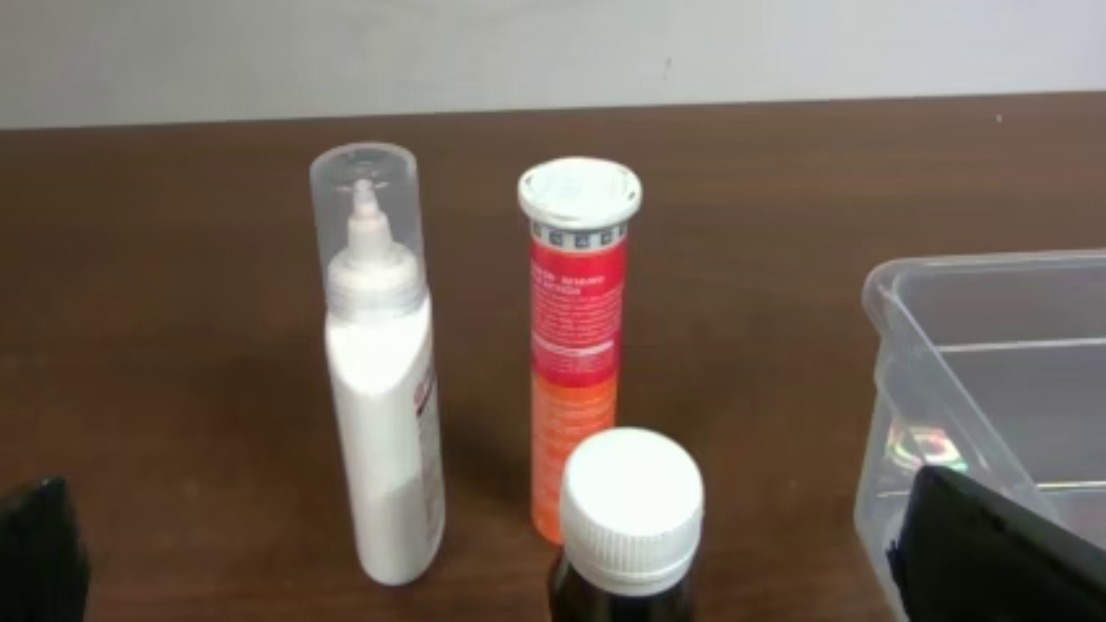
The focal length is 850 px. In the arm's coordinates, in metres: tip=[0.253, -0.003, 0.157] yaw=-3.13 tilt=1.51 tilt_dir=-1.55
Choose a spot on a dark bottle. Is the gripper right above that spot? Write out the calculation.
Dark bottle: pixel (633, 490)
Going straight down, the gripper lands: below the image
Offset right in the image ≈ 0.027 m
Offset up in the image ≈ 0.059 m
Image right, in the arm's axes = (cos(yaw), sin(yaw)) = (cos(-3.13), sin(-3.13)) = (-1.000, -0.012)
Image up, in the arm's axes = (-sin(yaw), cos(yaw)) = (0.012, -1.000)
Move = offset right * image right + offset up * image up = 0.027 * (-1.000, -0.012) + 0.059 * (0.012, -1.000) = (-0.026, -0.059) m
New position = tip + move = (0.253, -0.003) + (-0.026, -0.059) = (0.227, -0.062) m
Length of the move = sqrt((-0.026)^2 + (-0.059)^2) = 0.064 m
Lined up (within 0.02 m)? 0.064 >= 0.02, so no
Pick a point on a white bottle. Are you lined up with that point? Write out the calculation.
White bottle: pixel (378, 324)
Going straight down, the gripper lands: below the image
Offset right in the image ≈ -0.036 m
Offset up in the image ≈ 0.130 m
Image right, in the arm's axes = (cos(yaw), sin(yaw)) = (cos(-3.13), sin(-3.13)) = (-1.000, -0.012)
Image up, in the arm's axes = (-sin(yaw), cos(yaw)) = (0.012, -1.000)
Move = offset right * image right + offset up * image up = -0.036 * (-1.000, -0.012) + 0.130 * (0.012, -1.000) = (0.038, -0.130) m
New position = tip + move = (0.253, -0.003) + (0.038, -0.130) = (0.291, -0.133) m
Length of the move = sqrt(0.038^2 + (-0.130)^2) = 0.135 m
Lined up (within 0.02 m)? 0.135 >= 0.02, so no
